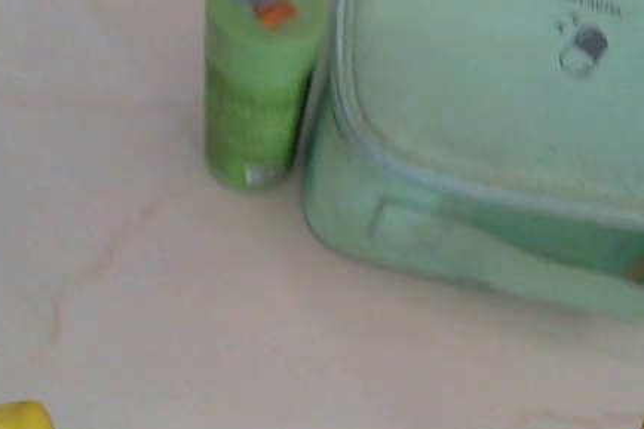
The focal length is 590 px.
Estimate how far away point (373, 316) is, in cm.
28.9
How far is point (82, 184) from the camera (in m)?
0.296
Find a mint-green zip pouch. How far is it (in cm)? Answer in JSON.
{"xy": [558, 80], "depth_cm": 27.5}
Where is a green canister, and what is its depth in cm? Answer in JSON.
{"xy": [258, 73], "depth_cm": 23.7}
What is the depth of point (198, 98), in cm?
33.7
